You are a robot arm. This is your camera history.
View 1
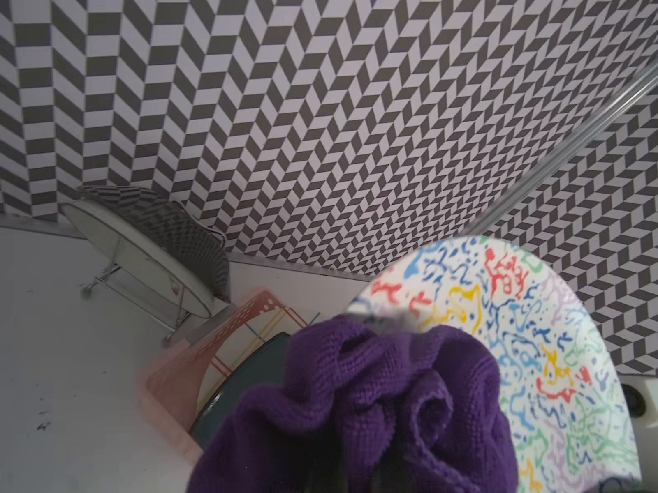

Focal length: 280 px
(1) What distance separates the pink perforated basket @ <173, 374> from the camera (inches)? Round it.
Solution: The pink perforated basket @ <173, 374> has a depth from the camera of 15 inches.
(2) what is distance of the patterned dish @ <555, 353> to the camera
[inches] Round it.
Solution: The image puts the patterned dish @ <555, 353> at a depth of 7 inches.
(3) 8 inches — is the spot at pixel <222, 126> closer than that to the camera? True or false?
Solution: false
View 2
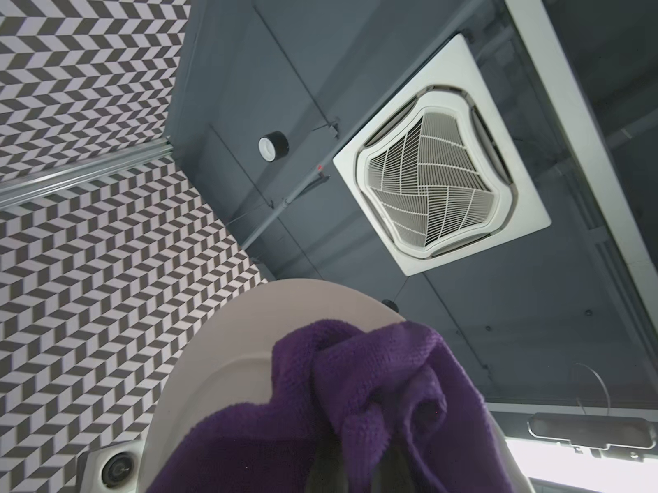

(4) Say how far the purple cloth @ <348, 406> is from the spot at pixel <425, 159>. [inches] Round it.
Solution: The direct distance between the purple cloth @ <348, 406> and the spot at pixel <425, 159> works out to 52 inches.
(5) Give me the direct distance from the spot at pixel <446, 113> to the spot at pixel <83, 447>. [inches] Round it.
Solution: The actual distance between the spot at pixel <446, 113> and the spot at pixel <83, 447> is close to 56 inches.
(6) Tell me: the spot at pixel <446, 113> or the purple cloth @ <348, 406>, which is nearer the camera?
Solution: Between the spot at pixel <446, 113> and the purple cloth @ <348, 406>, the lens is nearest to the purple cloth @ <348, 406>.
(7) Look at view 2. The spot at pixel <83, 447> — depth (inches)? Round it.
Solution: The z-distance from the camera to the spot at pixel <83, 447> is 20 inches.
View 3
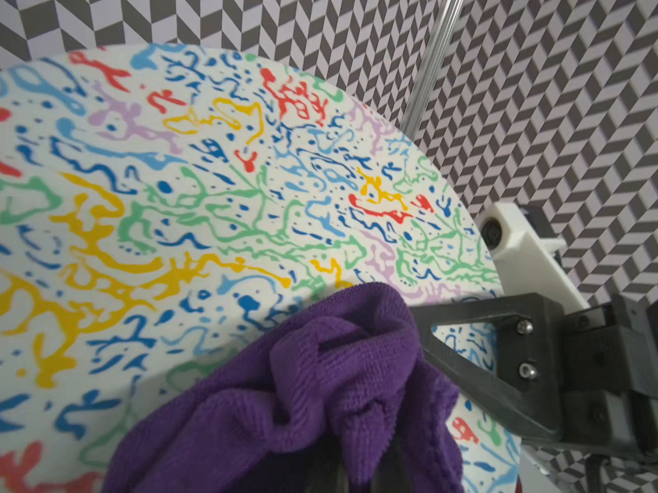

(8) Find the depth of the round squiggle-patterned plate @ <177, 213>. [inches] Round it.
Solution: Along the camera's viewing axis, the round squiggle-patterned plate @ <177, 213> is 4 inches out.
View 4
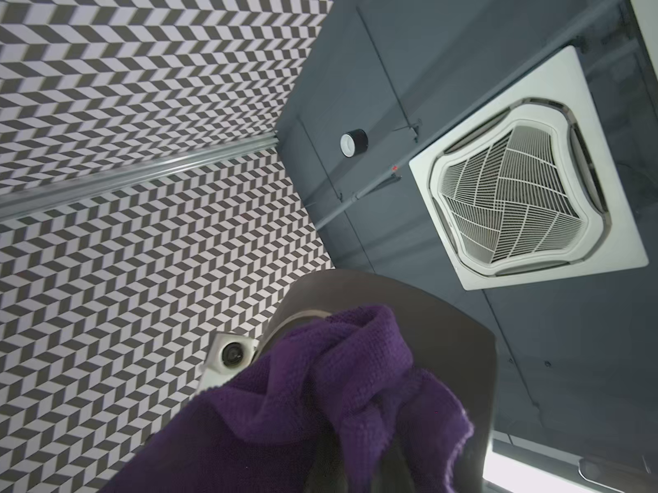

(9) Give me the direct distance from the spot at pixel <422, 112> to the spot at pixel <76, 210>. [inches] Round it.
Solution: The distance of the spot at pixel <422, 112> from the spot at pixel <76, 210> is about 67 inches.
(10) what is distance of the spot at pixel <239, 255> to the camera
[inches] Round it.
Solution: Seen from the camera, the spot at pixel <239, 255> lies at a depth of 29 inches.
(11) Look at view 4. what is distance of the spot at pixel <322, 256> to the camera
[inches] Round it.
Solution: From where the picture was taken, the spot at pixel <322, 256> is about 34 inches away.
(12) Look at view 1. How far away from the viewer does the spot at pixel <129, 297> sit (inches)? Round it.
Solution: Relative to the camera, the spot at pixel <129, 297> sits at a depth of 16 inches.
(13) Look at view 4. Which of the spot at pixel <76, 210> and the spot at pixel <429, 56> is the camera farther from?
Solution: Between the spot at pixel <76, 210> and the spot at pixel <429, 56>, the greater distance from the camera belongs to the spot at pixel <429, 56>.
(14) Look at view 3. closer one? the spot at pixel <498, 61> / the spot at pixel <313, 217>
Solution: Measured from the camera, the closer of the spot at pixel <498, 61> and the spot at pixel <313, 217> is the spot at pixel <313, 217>.
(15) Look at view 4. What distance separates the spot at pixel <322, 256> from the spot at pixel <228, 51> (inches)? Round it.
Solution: Going straight from the spot at pixel <322, 256> to the spot at pixel <228, 51> covers 21 inches.
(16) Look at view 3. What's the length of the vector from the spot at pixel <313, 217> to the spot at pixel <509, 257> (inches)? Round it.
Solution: The Euclidean distance from the spot at pixel <313, 217> to the spot at pixel <509, 257> measures 5 inches.
